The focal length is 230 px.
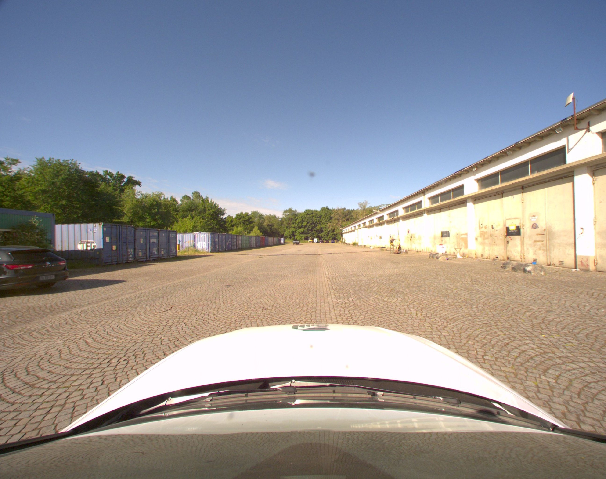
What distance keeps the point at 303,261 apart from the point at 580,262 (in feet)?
45.3

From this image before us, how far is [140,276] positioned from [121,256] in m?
6.90

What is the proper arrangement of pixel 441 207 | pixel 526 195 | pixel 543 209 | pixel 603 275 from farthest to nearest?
1. pixel 441 207
2. pixel 526 195
3. pixel 543 209
4. pixel 603 275

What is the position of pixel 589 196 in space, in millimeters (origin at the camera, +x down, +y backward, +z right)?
(-1488, -8111, 10107)

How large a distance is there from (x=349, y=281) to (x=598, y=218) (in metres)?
8.93

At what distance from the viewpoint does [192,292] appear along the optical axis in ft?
22.5

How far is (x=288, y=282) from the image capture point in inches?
324

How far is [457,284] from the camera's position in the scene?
271 inches

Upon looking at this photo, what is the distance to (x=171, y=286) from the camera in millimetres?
8176

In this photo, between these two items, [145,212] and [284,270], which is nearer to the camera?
[284,270]

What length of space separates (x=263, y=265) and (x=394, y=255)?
1058 centimetres

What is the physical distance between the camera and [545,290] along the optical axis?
570cm

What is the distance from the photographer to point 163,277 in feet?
34.3

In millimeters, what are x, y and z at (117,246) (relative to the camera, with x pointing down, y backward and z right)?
(517, -15065, -12642)

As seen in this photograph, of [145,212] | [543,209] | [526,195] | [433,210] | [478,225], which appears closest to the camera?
[543,209]

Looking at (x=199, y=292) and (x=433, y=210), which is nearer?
(x=199, y=292)

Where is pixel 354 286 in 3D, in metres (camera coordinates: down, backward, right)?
(1.55, -7.32, 1.52)

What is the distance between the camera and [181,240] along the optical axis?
28809mm

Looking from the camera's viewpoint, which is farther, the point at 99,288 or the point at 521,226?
the point at 521,226

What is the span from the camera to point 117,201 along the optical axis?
37568 millimetres

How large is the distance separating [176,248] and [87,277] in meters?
11.7

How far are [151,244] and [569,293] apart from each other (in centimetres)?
2273

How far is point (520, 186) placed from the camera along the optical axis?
36.0ft
